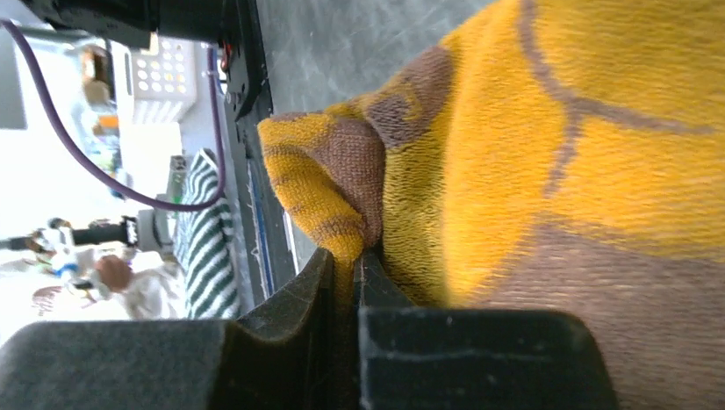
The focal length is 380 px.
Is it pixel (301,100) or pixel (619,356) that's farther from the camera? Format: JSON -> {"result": "pixel (301,100)"}
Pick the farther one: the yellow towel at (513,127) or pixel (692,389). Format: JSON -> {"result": "yellow towel at (513,127)"}
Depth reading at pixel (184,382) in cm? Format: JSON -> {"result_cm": 3.1}
